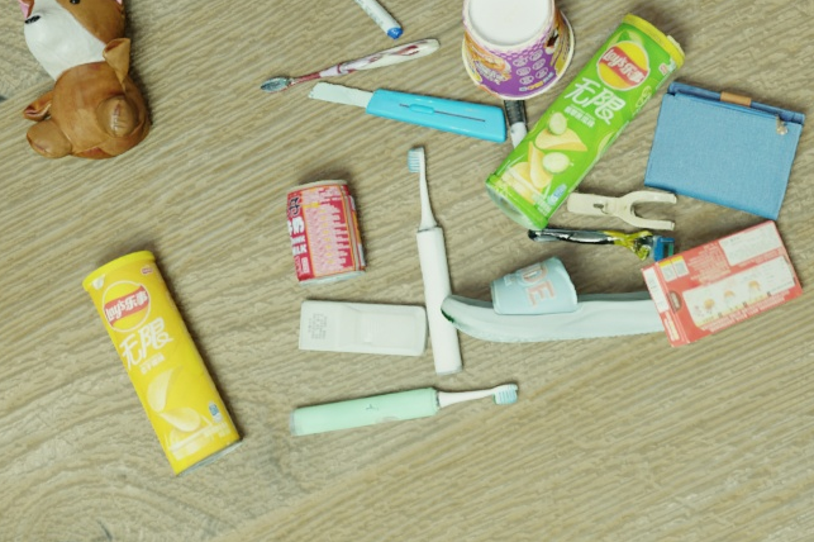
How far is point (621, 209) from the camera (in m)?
1.095
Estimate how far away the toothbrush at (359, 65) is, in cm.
116.3
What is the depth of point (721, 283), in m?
1.030
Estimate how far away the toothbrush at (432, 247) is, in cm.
112.6
